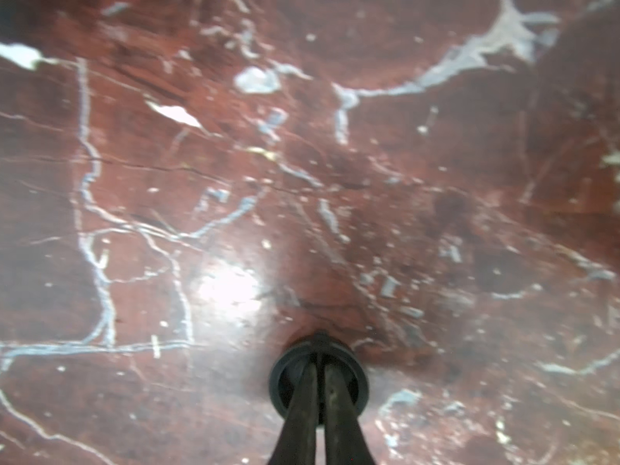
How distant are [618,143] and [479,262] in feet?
0.166

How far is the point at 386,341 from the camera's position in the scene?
95mm

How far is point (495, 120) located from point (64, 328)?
0.545 ft

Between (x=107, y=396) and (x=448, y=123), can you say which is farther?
(x=107, y=396)

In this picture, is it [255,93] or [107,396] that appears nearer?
[255,93]

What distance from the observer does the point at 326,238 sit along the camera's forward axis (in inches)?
3.47

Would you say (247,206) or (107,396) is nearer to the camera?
(247,206)

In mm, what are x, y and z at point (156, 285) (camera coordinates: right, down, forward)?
(-55, 18, 97)

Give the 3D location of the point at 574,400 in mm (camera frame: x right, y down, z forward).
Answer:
(98, 58, 94)

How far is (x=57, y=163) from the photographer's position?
9.0cm

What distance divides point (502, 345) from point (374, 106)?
0.293 feet

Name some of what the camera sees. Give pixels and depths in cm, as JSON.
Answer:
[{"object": "black plug", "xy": [276, 383], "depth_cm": 9.8}]

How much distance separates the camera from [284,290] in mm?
94

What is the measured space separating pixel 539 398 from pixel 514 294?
4.2 cm

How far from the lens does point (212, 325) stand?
3.89 inches

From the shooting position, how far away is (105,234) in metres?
0.094

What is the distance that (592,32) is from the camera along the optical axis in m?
0.069

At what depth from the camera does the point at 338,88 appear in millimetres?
78
